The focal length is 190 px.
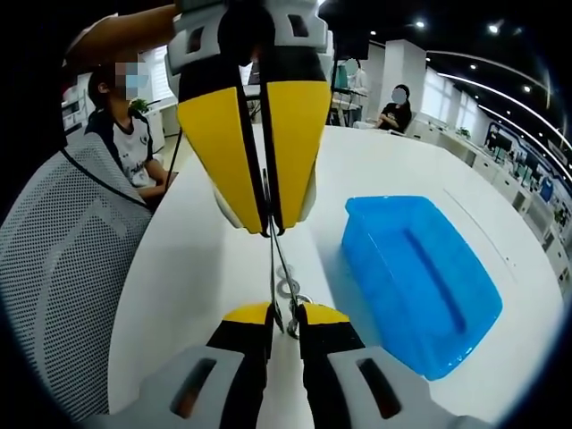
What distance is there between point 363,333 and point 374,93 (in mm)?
4747

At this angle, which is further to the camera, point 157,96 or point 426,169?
point 157,96

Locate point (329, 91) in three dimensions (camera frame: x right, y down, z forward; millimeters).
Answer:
(13, -40, 49)

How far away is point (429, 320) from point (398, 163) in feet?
1.319

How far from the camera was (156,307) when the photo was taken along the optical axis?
0.406ft

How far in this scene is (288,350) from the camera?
0.369ft

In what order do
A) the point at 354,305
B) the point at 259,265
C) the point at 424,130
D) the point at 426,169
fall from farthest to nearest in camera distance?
the point at 424,130, the point at 426,169, the point at 259,265, the point at 354,305

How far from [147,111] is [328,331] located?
174.47 inches

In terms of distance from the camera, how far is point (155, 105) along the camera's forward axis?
2905 mm

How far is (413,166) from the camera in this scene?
0.408 m

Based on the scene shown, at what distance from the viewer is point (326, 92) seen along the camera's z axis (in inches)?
1.91

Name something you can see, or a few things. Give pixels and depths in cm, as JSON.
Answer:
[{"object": "container", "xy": [392, 330], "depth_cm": 10.1}]

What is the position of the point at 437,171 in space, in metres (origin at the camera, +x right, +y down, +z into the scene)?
(0.444, -0.140, 0.419)

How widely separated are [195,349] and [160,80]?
5.071m

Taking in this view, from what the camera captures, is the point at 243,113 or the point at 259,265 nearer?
the point at 243,113

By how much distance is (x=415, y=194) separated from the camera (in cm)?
29.5

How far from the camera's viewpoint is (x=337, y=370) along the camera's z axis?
0.046 metres

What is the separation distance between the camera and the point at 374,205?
174 mm
